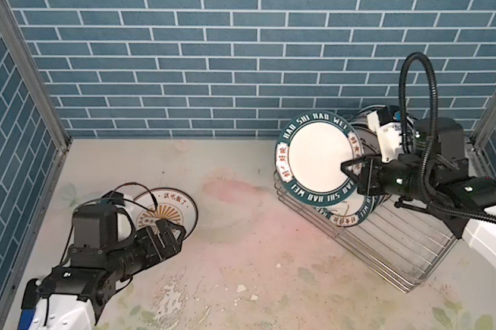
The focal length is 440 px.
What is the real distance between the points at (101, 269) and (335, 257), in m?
0.552
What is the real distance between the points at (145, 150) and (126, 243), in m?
0.554
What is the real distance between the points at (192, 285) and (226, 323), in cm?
11.2
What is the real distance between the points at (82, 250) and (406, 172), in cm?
49.6
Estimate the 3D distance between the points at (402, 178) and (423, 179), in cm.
7.1
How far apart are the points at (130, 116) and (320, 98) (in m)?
0.524
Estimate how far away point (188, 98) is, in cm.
116.3
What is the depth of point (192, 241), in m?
1.017
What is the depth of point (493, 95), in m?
1.163
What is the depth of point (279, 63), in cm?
107.8
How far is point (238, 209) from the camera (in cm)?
107.9
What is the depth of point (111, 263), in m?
0.663
